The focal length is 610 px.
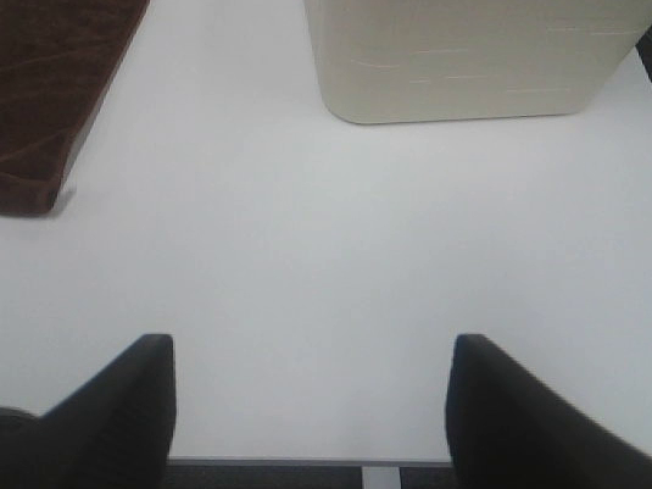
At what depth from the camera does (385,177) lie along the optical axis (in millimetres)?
393

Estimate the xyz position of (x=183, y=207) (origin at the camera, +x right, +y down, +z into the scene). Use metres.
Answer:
(-0.086, -0.022, 0.364)

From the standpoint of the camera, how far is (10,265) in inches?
12.99

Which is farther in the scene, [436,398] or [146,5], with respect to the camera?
[146,5]

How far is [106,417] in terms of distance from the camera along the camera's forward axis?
0.280ft

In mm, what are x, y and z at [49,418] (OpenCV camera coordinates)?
(-38, 24, 85)

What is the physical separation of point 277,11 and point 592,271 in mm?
302

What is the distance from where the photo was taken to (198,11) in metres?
0.469

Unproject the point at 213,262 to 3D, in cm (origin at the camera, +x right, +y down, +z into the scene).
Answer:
(-6.4, 1.0, 34.5)

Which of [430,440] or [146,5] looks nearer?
[430,440]

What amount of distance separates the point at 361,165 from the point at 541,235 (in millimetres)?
120

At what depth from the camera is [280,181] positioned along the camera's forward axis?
0.383 meters

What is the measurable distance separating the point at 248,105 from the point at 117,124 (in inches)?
3.44

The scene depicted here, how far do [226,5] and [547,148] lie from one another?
26.7 centimetres

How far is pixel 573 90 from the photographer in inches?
15.56

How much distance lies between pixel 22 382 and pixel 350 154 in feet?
0.757

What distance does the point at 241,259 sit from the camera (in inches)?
13.70

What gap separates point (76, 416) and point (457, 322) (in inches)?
10.90

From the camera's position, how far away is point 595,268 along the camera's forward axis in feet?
1.211

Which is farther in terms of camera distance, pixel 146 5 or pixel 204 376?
pixel 146 5

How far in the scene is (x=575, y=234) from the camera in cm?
38.2
